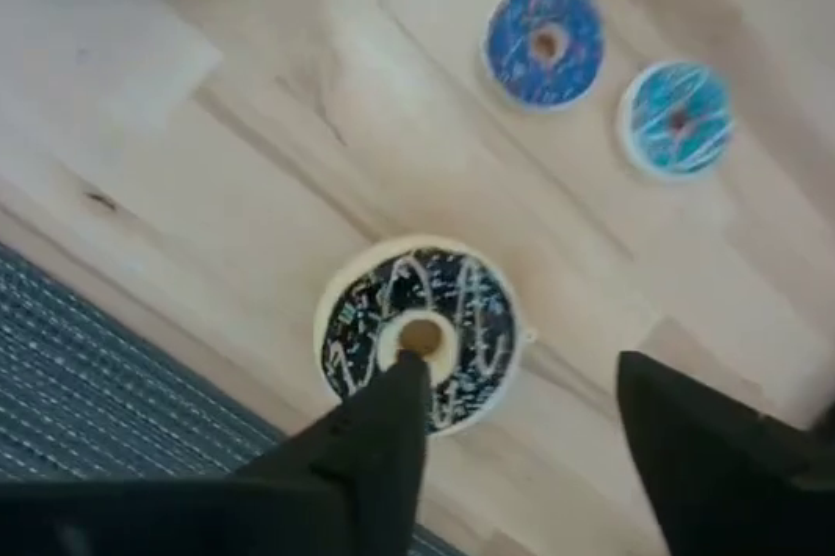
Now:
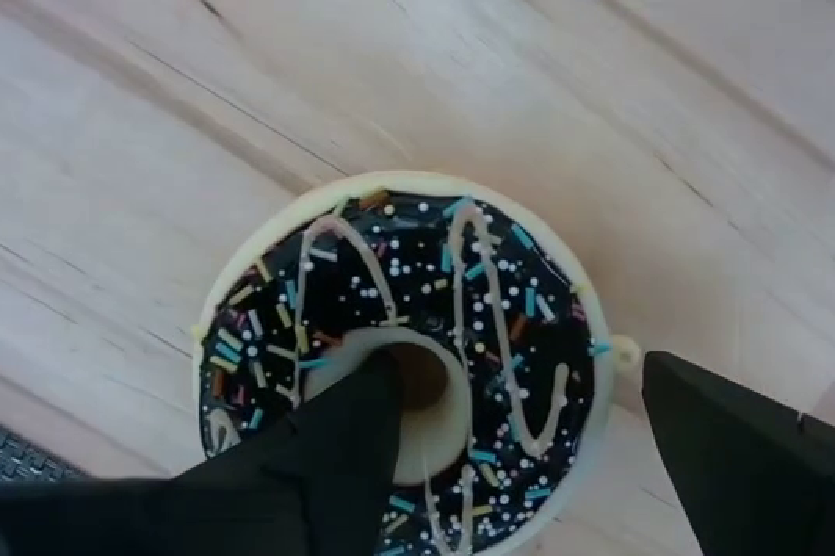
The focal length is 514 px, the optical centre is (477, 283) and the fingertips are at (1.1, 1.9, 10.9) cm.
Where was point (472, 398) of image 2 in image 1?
[459, 347]
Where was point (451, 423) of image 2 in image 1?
[446, 359]
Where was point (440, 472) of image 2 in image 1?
[441, 383]
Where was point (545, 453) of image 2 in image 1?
[492, 375]
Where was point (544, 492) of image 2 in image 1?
[488, 393]
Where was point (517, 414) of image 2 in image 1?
[480, 356]
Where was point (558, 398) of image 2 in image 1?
[498, 349]
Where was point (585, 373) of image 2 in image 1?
[511, 339]
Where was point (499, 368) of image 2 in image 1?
[474, 334]
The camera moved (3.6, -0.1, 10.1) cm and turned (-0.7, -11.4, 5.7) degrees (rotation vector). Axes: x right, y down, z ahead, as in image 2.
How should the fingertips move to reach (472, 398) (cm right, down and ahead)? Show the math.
In image 1: (459, 347)
Lens distortion: small
With the camera's turn undone = (459, 347) rotated by (0.7, 11.4, -5.7) degrees = (568, 338)
Shift in x = 568 - 472 = 96 px
Pixels from centre = 568 - 477 = 91 px
Depth = (focal length * move right - pixels from centre * move ahead) / shift = (514 * 3.6 - 91 * 10.1) / 96 = (1850.4 - 919.1) / 96 = 931.3 / 96 = 9.7 cm
Right of the camera = (x - centre x) * depth / focal length = (472 - 477) * 9.7 / 514 = -0.1 cm
Down from the camera = (y - centre y) * depth / focal length = (398 - 283) * 9.7 / 514 = 2.2 cm
From the fingertips = (right, down, depth) - fingertips = (-0.1, 2.2, 9.7) - (1.1, 1.9, 10.9) = (-1.2, 0.3, -1.2) cm
Would the fingertips close on that exact spot? yes
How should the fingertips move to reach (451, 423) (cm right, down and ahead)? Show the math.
In image 1: (446, 359)
Lens distortion: small
With the camera's turn undone = (446, 359) rotated by (0.7, 11.4, -5.7) degrees = (556, 351)
Shift in x = 556 - 451 = 105 px
Pixels from centre = 556 - 477 = 79 px
Depth = (focal length * move right - pixels from centre * move ahead) / shift = (514 * 3.6 - 79 * 10.1) / 105 = (1850.4 - 797.9) / 105 = 1052.5 / 105 = 10.0 cm
Right of the camera = (x - centre x) * depth / focal length = (451 - 477) * 10.0 / 514 = -0.5 cm
Down from the camera = (y - centre y) * depth / focal length = (423 - 283) * 10.0 / 514 = 2.7 cm
From the fingertips = (right, down, depth) - fingertips = (-0.5, 2.7, 10.0) - (1.1, 1.9, 10.9) = (-1.6, 0.8, -0.9) cm
Would the fingertips close on that exact spot? yes
